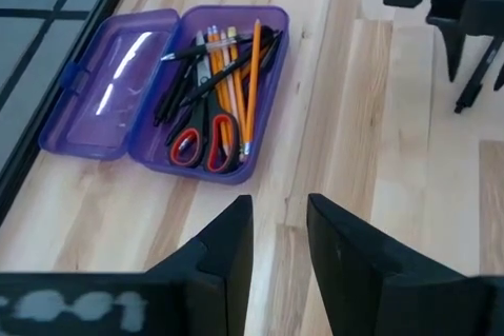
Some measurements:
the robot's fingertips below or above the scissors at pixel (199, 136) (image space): below
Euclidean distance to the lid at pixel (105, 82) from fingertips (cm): 41.6
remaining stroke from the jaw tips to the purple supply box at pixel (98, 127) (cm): 30.7
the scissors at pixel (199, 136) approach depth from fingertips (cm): 24.0
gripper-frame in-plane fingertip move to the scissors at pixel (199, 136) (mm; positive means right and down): -65, 51
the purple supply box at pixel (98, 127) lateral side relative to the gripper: left
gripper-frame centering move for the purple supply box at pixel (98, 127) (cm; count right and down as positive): -20.1, 6.1
